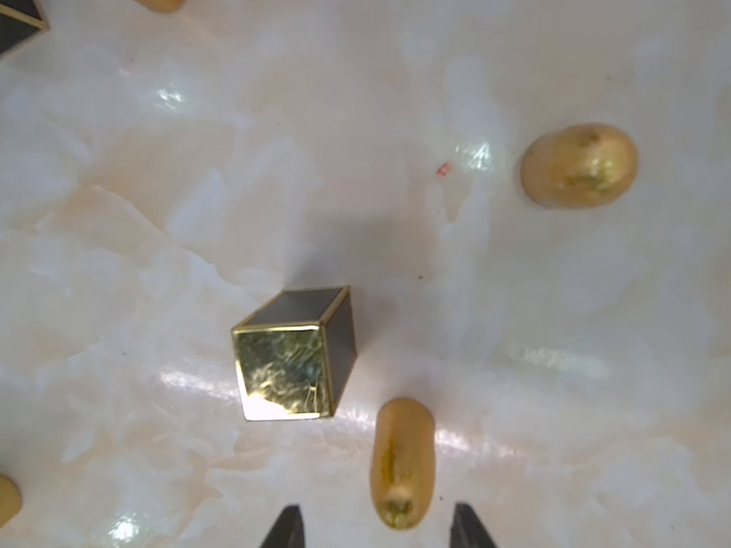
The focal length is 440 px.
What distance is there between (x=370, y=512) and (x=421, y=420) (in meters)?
0.041

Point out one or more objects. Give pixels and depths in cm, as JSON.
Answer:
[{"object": "square gold-and-black cap", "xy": [294, 354], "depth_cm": 10.4}, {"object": "rounded gold cap", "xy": [403, 463], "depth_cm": 11.3}]

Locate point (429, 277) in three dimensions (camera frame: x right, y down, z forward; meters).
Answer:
(0.019, 0.001, 0.134)

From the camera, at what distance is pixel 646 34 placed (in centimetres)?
11.5

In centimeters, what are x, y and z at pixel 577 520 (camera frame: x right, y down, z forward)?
(6.9, 7.4, 14.0)

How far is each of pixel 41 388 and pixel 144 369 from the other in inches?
1.61

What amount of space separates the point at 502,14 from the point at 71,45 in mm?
127

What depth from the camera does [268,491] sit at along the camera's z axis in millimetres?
154

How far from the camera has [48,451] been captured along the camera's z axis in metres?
0.163

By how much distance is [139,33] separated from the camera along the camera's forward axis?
13.4 centimetres

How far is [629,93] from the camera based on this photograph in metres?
0.118

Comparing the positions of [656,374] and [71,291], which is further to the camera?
[71,291]

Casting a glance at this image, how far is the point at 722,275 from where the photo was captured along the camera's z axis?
0.400 feet

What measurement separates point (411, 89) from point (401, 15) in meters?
0.018

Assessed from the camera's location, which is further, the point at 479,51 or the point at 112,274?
the point at 112,274

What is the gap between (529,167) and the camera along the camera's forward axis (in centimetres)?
11.8

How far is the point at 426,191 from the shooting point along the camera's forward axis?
0.130 meters
